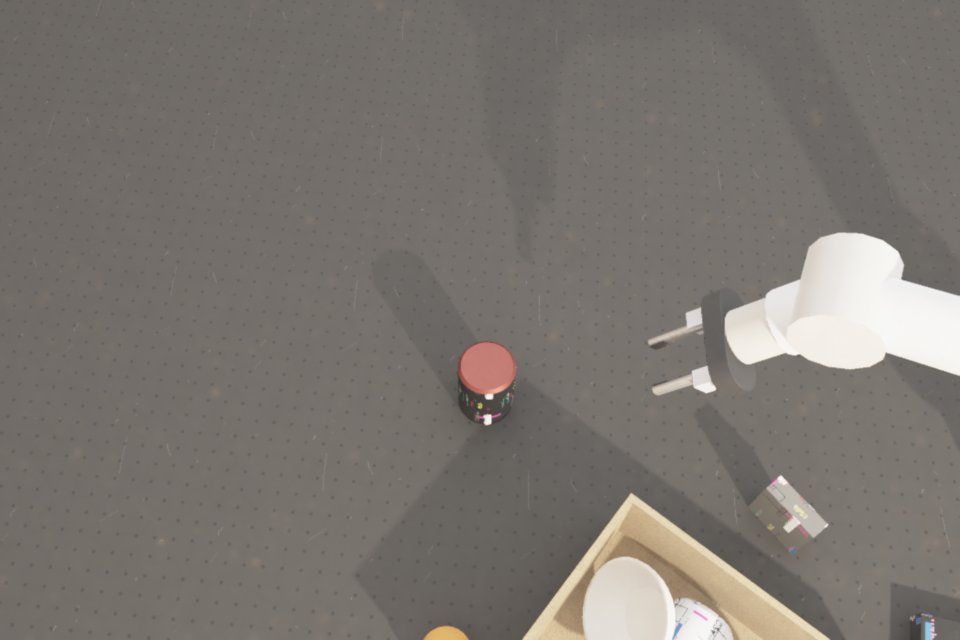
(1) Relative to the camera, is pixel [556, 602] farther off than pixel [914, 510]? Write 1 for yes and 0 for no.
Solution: 0
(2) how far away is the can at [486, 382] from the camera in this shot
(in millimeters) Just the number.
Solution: 1116
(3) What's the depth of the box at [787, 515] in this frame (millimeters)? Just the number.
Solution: 1082
